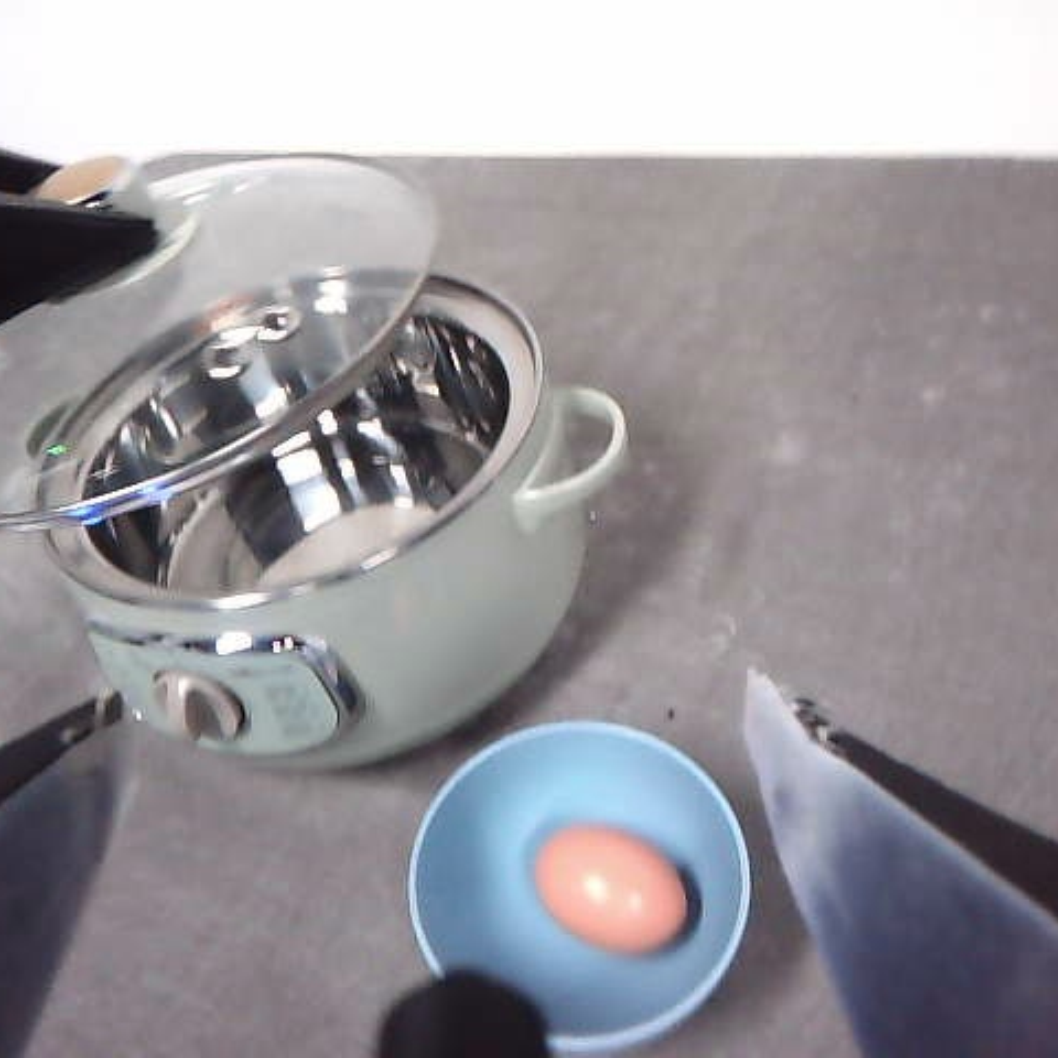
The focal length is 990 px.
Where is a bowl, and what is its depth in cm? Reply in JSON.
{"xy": [549, 776], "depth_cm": 39.9}
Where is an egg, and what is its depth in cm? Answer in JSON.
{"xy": [609, 887], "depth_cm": 36.0}
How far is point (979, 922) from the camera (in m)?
0.087
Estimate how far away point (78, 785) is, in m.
0.110
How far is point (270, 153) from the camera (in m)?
1.009
